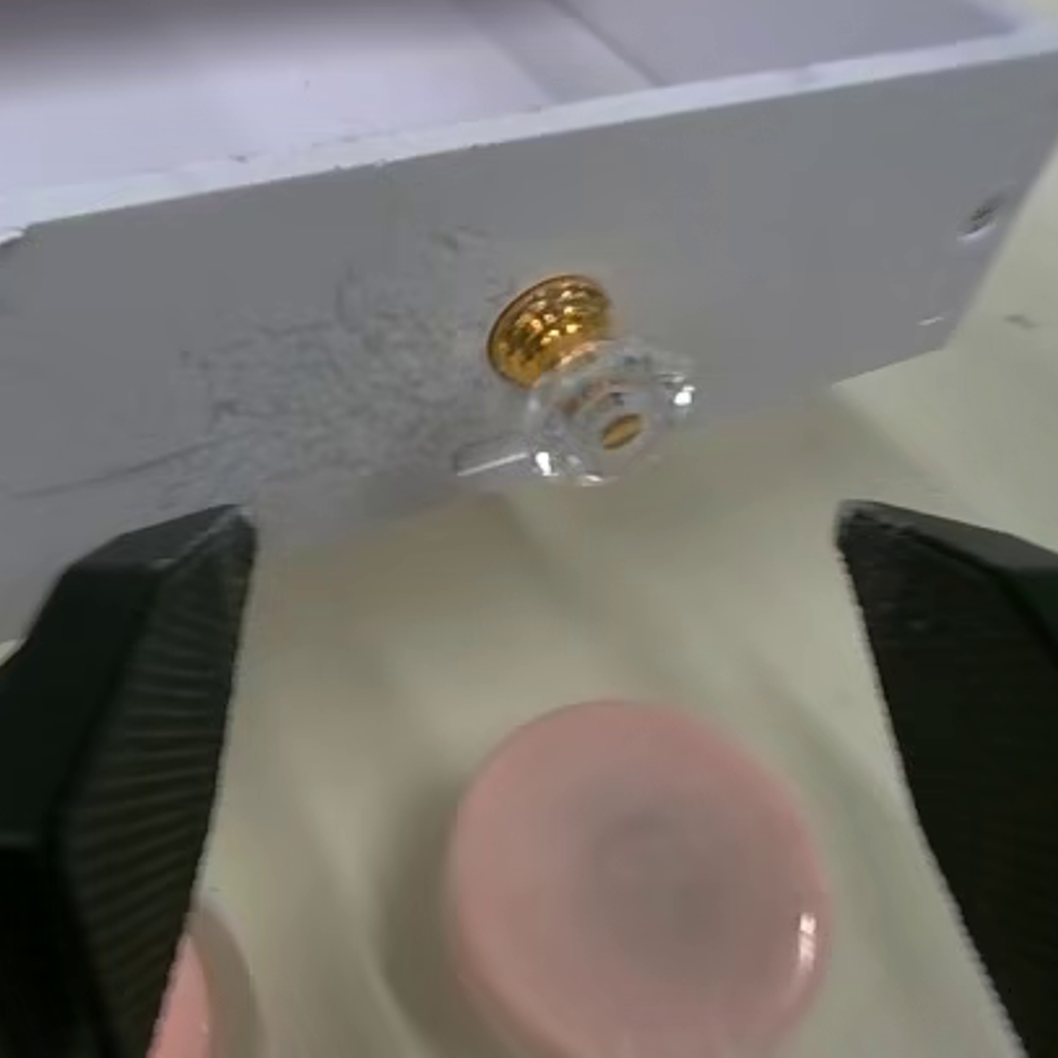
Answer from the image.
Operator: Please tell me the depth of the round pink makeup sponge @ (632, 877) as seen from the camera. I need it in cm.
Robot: 14
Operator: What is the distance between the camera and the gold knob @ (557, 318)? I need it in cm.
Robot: 12
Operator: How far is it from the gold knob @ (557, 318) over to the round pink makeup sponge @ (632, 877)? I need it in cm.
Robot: 8
